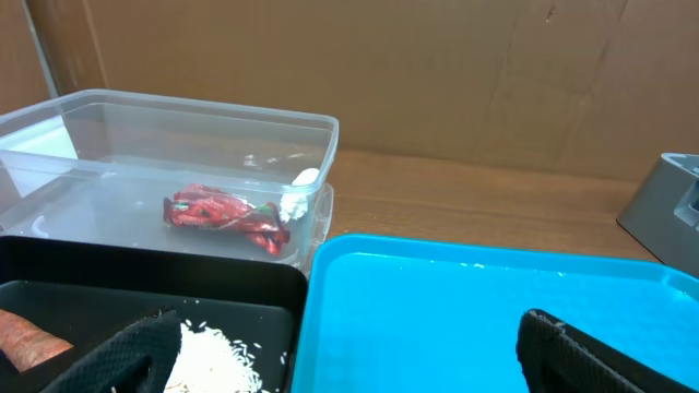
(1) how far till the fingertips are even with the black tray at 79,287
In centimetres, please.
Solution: The forward distance from the fingertips along the tool axis to the black tray at 79,287 is 16.3cm.
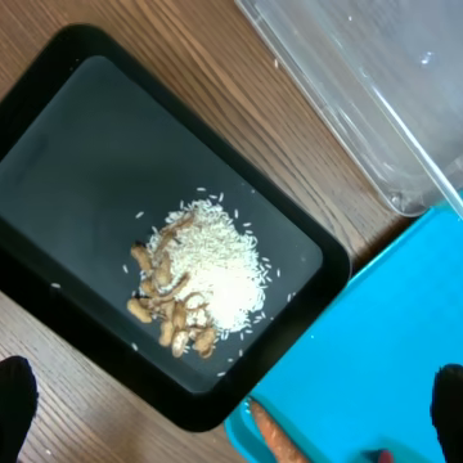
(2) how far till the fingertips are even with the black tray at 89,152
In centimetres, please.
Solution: The forward distance from the fingertips along the tool axis to the black tray at 89,152 is 24.8cm.
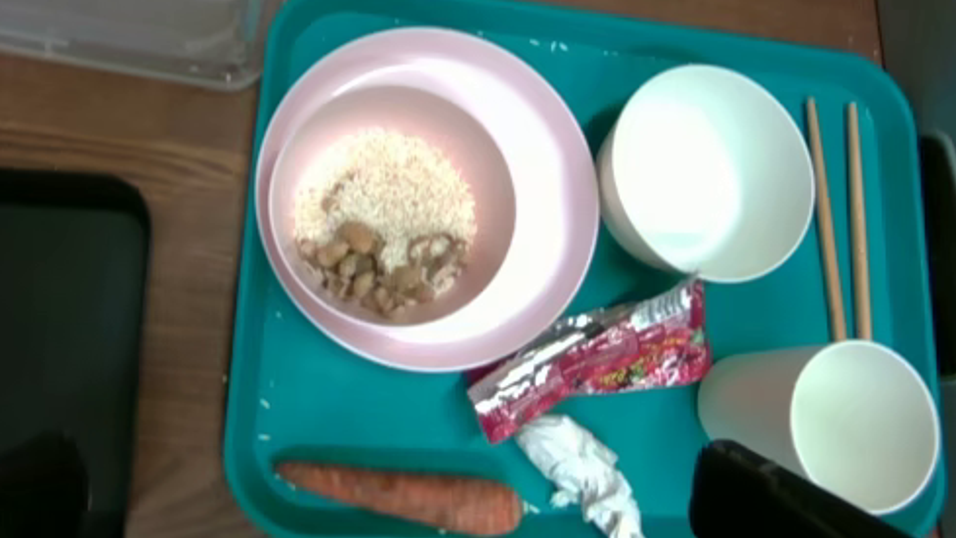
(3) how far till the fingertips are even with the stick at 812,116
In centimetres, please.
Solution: The forward distance from the fingertips along the tool axis to the stick at 812,116 is 33.1cm.
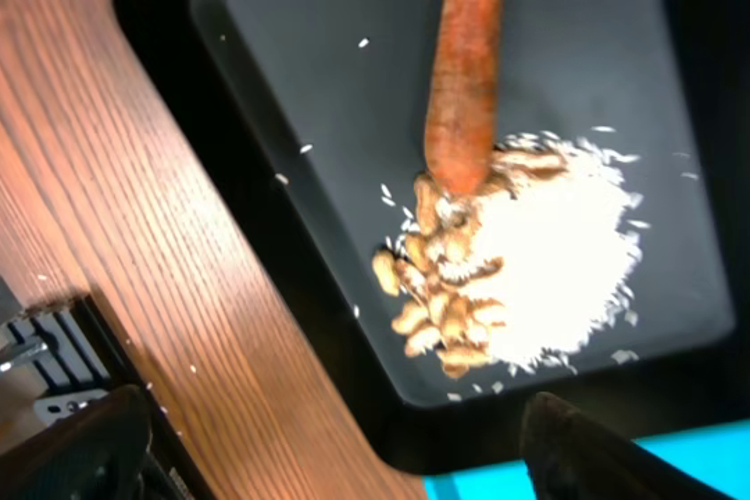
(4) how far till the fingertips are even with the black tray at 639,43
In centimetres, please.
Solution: The forward distance from the fingertips along the tool axis to the black tray at 639,43 is 11.4cm.
